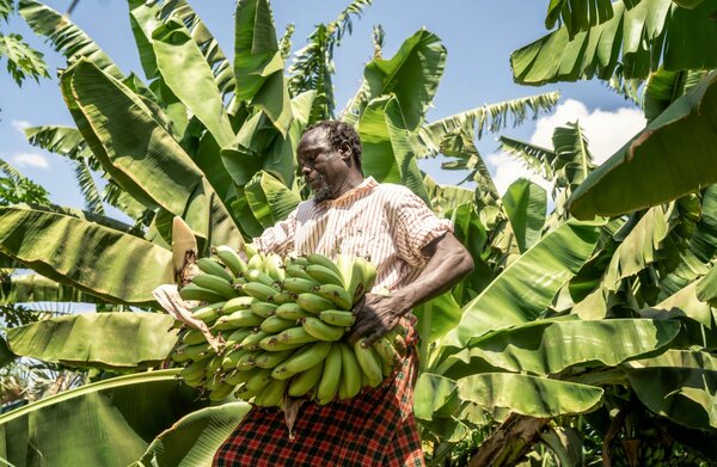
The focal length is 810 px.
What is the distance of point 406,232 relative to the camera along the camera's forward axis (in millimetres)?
2537

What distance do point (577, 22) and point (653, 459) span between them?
4.82 meters

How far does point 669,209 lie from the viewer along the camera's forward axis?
517 centimetres

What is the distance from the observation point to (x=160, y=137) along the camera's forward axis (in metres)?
5.86

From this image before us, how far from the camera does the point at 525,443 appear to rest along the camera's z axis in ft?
18.6

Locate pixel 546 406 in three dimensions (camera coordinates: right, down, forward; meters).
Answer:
(1.06, 0.98, 4.55)

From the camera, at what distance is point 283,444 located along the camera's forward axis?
240cm

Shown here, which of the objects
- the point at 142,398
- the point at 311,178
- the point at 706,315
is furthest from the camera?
the point at 706,315

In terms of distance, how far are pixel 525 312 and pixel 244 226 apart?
7.81 feet

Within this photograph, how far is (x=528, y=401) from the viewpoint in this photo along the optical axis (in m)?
4.56

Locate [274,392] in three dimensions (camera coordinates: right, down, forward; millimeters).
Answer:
(-234, 442, 2246)

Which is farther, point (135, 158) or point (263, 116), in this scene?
point (263, 116)

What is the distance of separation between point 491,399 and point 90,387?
220 cm

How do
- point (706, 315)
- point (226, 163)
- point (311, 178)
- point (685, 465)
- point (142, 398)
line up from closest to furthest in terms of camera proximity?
point (311, 178), point (142, 398), point (706, 315), point (226, 163), point (685, 465)

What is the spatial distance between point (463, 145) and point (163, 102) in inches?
117

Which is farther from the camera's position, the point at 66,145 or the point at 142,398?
the point at 66,145

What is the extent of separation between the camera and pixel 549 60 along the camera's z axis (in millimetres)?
4320

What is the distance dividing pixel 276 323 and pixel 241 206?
14.4 ft

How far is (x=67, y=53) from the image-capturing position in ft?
26.6

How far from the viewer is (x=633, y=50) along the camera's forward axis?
4109mm

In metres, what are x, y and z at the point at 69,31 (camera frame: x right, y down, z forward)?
(-2.92, -2.04, 8.16)

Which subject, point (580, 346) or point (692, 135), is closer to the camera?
point (692, 135)

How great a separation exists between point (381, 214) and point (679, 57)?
2.22 metres
